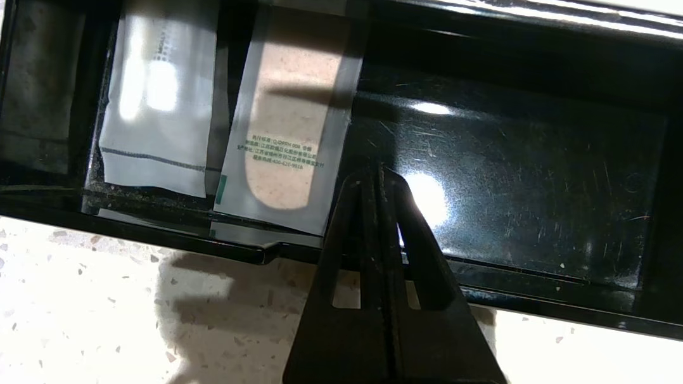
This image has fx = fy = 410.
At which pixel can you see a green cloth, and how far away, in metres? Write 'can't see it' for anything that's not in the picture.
can't see it
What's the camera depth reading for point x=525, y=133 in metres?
0.147 m
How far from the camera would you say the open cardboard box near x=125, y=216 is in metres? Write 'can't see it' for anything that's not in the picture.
can't see it
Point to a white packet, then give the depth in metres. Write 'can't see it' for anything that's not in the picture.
x=156, y=96, 0.134 m
